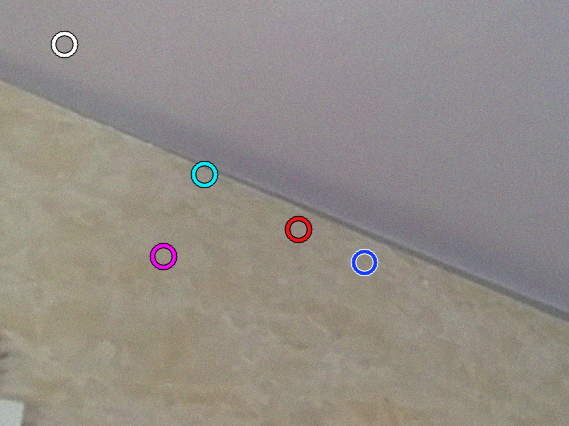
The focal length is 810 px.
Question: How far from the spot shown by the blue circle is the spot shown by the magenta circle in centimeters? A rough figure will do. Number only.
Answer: 16

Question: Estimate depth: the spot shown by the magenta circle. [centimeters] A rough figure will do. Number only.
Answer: 55

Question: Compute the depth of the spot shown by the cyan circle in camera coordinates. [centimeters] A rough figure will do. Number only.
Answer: 63

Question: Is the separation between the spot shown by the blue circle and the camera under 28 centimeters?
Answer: No.

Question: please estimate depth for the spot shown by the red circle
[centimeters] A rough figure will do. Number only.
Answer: 62

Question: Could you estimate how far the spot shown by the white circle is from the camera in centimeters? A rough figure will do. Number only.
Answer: 62

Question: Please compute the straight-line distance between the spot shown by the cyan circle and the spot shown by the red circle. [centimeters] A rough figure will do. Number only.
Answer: 9

